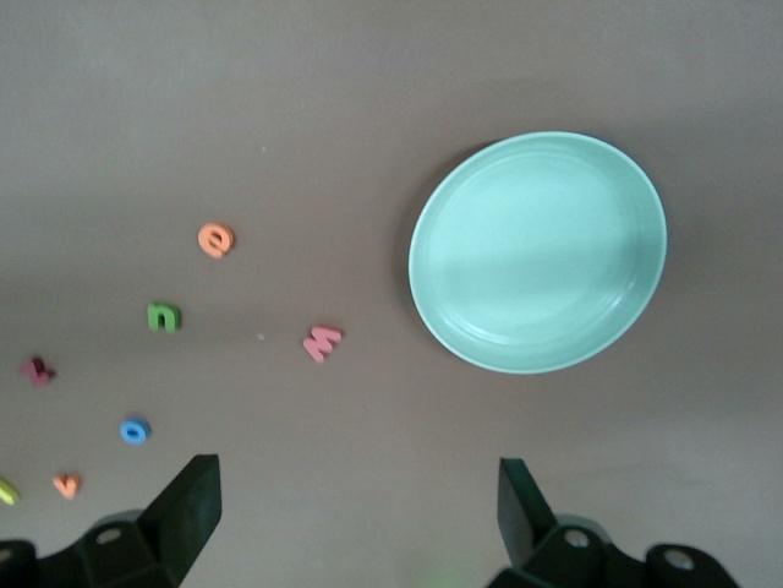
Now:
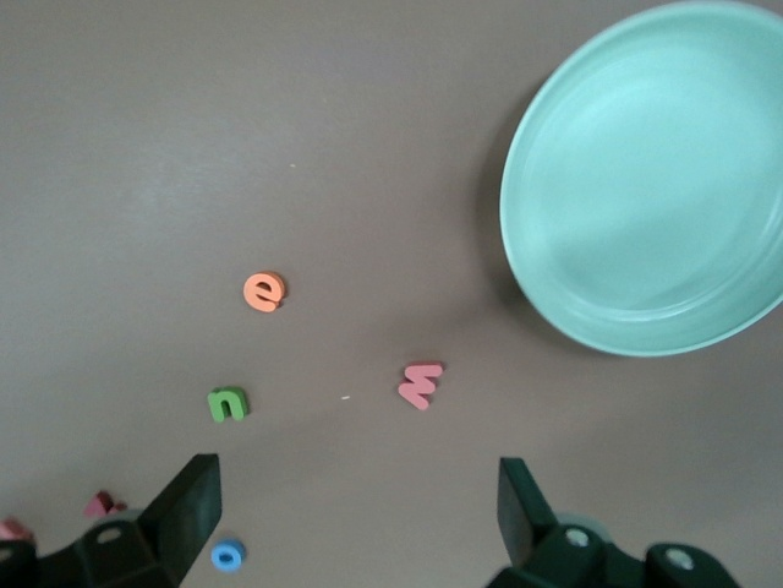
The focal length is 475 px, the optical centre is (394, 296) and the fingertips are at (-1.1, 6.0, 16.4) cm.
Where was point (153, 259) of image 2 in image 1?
[128, 187]
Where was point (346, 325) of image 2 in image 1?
[275, 283]
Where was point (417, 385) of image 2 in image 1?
[319, 343]
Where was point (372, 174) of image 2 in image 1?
[326, 175]
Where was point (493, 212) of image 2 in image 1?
[409, 233]
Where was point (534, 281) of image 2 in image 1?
[423, 291]
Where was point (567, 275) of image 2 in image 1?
[450, 291]
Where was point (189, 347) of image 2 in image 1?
[141, 264]
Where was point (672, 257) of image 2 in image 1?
[530, 302]
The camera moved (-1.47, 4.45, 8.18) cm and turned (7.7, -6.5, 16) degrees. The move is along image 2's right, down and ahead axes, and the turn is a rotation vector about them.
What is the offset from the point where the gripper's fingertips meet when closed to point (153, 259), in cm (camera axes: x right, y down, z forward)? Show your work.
In image 1: (128, 187)
Lens distortion: small
Corrected for the turn = (128, 187) rotated by (-7.7, 6.5, -16) degrees = (187, 321)
Shift in y = 321 - 259 = 62 px
Pixels from centre = 321 - 296 = 25 px
Depth = (focal length · move down - pixels from centre · move ahead) / shift = (475 · 4.45 - 25 · 8.18) / 62 = (2113.75 - 204.5) / 62 = 1909.25 / 62 = 30.8 cm
Right of the camera ≈ -15.8 cm
Down from the camera ≈ -2.4 cm
From the fingertips = (right, down, depth) - fingertips = (-15.8, -2.4, 30.8) - (-1.1, 6.0, 16.4) = (-14.7, -8.4, 14.4) cm
Between the fingers? no
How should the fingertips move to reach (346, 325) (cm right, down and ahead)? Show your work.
In image 1: (275, 283)
Lens distortion: small
Corrected for the turn = (275, 283) rotated by (-7.7, 6.5, -16) degrees = (339, 371)
Shift in y = 371 - 325 = 46 px
Pixels from centre = 371 - 296 = 75 px
Depth = (focal length · move down - pixels from centre · move ahead) / shift = (475 · 4.45 - 75 · 8.18) / 46 = (2113.75 - 613.5) / 46 = 1500.25 / 46 = 32.6 cm
Right of the camera = (x - centre x) · depth / focal length = (346 - 394) · 32.6 / 475 = -3.3 cm
Down from the camera = (y - centre y) · depth / focal length = (325 - 296) · 32.6 / 475 = 2.0 cm
From the fingertips = (right, down, depth) - fingertips = (-3.3, 2.0, 32.6) - (-1.1, 6.0, 16.4) = (-2.2, -4.0, 16.2) cm
Between the fingers? no
